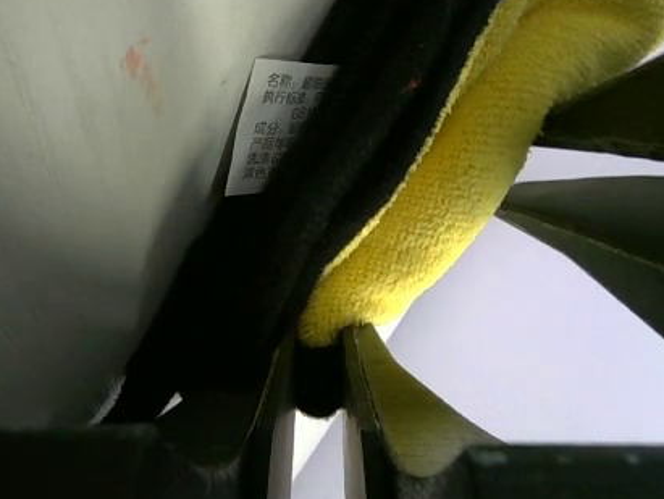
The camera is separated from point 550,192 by 15 centimetres.
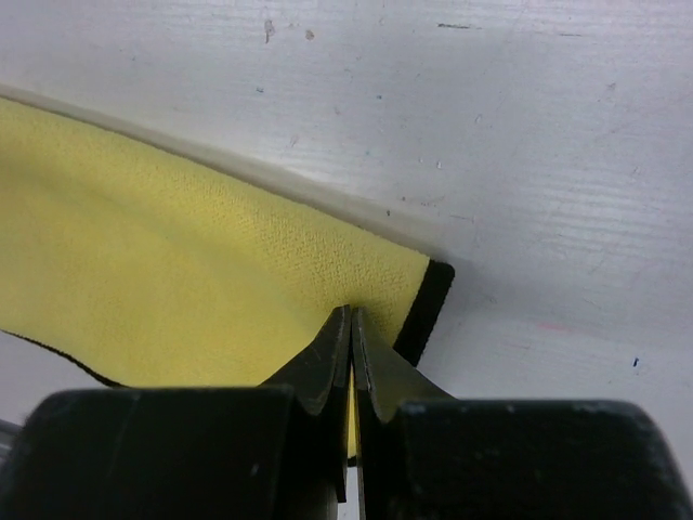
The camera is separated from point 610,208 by 14 centimetres.
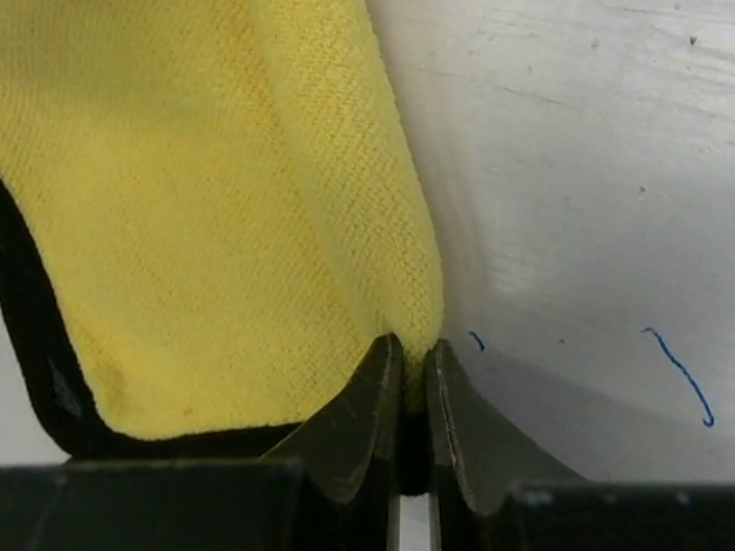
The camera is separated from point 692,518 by 3 centimetres.
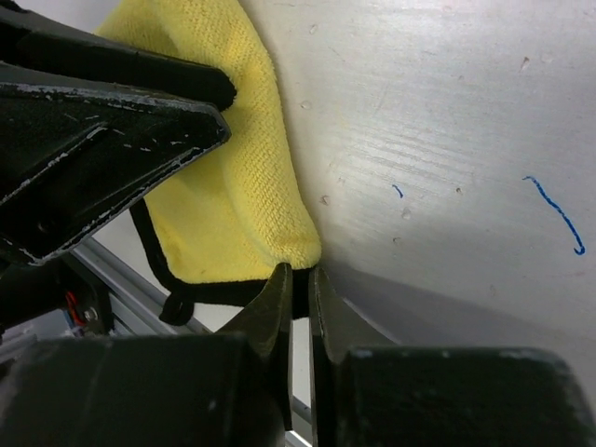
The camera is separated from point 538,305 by 10 centimetres.
